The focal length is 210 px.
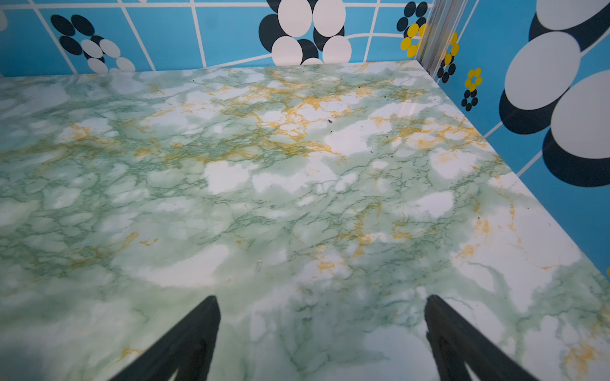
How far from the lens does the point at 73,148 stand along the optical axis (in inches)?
9.02

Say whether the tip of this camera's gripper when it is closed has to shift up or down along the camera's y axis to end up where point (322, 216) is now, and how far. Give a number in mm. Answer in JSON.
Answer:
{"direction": "up", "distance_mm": 25}

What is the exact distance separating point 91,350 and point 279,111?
261 millimetres

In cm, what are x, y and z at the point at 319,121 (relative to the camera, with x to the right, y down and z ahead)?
(0.4, -8.0, 28.0)

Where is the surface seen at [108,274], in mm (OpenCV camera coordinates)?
(-155, 61, 158)

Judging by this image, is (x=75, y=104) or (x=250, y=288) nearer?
(x=250, y=288)

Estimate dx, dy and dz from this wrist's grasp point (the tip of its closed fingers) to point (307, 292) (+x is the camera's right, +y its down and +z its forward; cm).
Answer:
(-0.8, 2.3, 6.2)

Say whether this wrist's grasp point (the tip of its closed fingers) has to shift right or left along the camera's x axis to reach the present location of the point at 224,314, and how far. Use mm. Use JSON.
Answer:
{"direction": "left", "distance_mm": 64}

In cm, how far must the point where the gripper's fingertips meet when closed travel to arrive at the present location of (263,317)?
7.2

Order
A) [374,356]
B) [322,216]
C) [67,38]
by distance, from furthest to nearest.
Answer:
[67,38] → [322,216] → [374,356]

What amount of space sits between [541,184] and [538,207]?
0.241 ft

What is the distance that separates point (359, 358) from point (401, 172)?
16.5cm

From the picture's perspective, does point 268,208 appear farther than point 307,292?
Yes

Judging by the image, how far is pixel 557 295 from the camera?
0.164 meters

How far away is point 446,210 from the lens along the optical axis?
0.675 feet

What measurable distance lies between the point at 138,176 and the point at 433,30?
0.506 m

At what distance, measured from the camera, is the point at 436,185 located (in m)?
0.223

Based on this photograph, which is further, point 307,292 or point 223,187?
point 223,187

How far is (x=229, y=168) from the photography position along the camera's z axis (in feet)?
0.734

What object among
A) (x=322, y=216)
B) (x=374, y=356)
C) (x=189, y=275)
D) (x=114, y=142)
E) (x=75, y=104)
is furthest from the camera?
(x=75, y=104)

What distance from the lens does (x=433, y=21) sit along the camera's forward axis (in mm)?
388

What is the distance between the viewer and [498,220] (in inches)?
7.94

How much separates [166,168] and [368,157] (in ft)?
0.713

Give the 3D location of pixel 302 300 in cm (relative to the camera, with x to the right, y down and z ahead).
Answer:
(-1.1, 7.7, 15.4)

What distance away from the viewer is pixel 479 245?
0.186m

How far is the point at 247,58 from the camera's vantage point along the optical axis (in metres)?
0.388

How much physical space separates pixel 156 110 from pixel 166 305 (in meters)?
0.237
